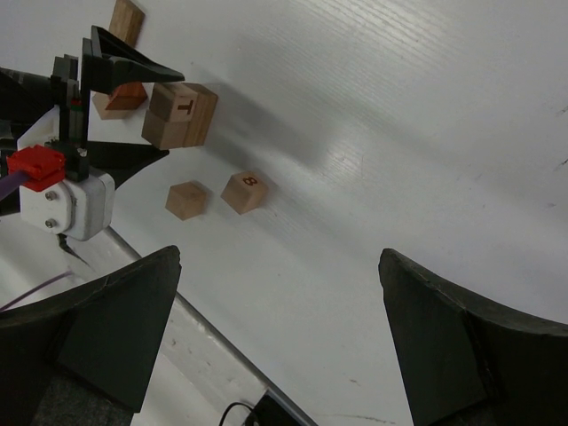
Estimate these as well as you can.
Prompt: Measuring how far the plain tan cube at 245,191 is from the rectangular block at 127,19, with the tape's end hooked on the rectangular block at 127,19, which way does the tape run across the photo: left or right?
Response: right

Prompt: If a sheet slid horizontally across the camera's lens and covered the plain tan cube at 245,191 before the rectangular block at 127,19, which side did it come in from, left or right?
Response: right

